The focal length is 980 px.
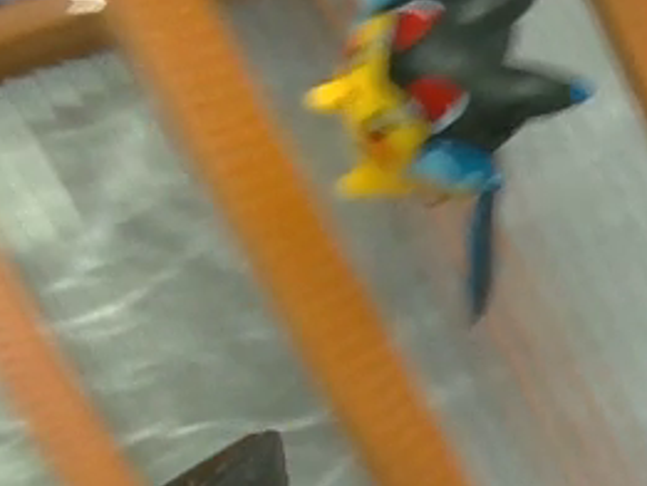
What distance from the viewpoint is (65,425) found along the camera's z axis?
0.32 m

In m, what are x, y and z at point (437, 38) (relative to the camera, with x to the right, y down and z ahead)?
(0.021, -0.037, 0.183)

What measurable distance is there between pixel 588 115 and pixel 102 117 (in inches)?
7.18

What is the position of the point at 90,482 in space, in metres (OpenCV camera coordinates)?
(-0.073, 0.077, 0.323)

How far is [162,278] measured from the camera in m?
0.37

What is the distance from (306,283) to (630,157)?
110mm

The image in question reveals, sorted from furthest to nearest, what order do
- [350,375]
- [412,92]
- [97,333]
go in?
[97,333] > [350,375] > [412,92]

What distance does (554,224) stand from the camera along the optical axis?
279 mm

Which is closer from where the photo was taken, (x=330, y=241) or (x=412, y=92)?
(x=412, y=92)

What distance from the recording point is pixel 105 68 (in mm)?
377

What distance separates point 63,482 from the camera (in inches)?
12.67

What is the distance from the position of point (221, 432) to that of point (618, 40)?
0.20 m

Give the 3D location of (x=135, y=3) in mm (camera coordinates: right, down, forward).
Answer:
(-38, -49, 217)

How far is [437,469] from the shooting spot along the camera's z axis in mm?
220

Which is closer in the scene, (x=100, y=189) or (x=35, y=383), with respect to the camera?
(x=35, y=383)

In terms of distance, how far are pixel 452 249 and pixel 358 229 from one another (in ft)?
0.08

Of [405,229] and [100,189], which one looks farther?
[100,189]

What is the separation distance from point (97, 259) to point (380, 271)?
16.3cm

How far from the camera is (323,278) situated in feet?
0.72

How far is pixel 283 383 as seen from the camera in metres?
0.38

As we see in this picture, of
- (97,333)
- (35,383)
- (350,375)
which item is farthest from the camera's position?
(97,333)

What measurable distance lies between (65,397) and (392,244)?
0.479ft

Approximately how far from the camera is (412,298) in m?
0.23
